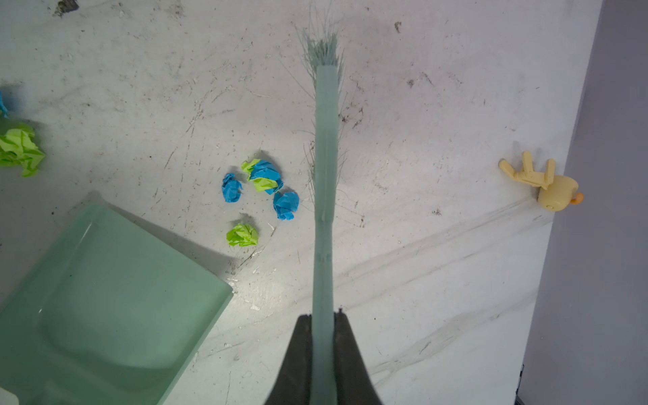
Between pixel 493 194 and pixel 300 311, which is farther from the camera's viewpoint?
pixel 493 194

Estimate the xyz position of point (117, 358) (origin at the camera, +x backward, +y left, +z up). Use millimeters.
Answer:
(-213, 190, -143)

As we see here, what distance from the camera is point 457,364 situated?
1.032ft

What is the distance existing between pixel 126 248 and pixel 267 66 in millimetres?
208

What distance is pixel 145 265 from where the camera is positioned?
8.44 inches

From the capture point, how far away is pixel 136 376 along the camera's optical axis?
0.723 feet

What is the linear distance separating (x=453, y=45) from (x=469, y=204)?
0.582 feet

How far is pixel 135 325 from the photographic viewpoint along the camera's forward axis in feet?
0.70

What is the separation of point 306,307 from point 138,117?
24.2cm

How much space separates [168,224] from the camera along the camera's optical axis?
8.61 inches

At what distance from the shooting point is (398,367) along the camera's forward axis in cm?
29.4

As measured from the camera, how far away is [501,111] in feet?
0.93

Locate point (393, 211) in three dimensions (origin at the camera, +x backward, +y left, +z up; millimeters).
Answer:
(-268, -87, -17)

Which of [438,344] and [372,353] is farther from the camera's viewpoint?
[438,344]

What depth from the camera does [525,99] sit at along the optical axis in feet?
0.95

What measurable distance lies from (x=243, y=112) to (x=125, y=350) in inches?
9.37

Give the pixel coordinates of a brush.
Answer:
(324, 176)

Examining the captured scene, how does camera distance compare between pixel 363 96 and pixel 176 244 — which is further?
pixel 363 96
